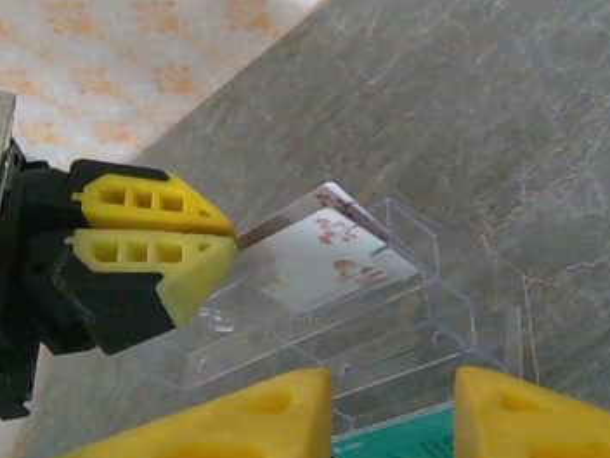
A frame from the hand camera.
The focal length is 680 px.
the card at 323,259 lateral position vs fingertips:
left: 3 cm
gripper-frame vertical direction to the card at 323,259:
down
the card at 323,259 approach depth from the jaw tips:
18 cm
